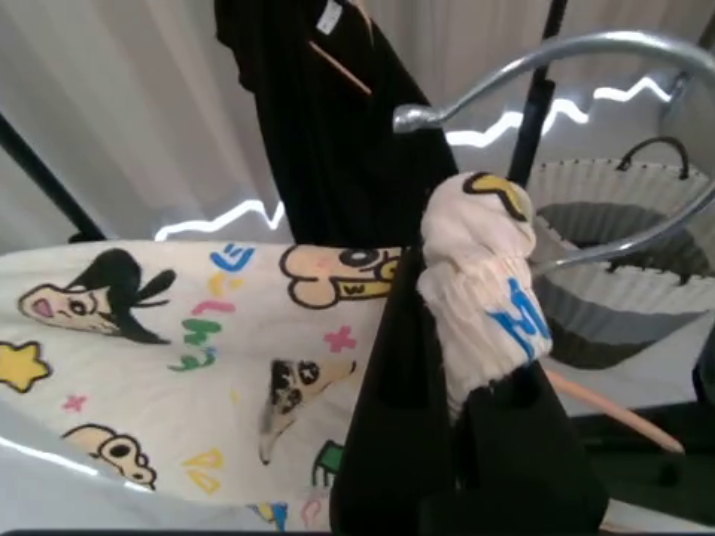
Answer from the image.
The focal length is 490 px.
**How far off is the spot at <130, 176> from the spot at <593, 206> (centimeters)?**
121.3cm

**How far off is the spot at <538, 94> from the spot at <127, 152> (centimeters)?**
102.4cm

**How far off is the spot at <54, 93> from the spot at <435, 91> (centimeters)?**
98.9cm

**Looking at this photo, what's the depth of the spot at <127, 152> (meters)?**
1.285m

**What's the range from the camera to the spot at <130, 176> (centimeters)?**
134.9cm

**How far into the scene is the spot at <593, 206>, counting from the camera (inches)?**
45.3in

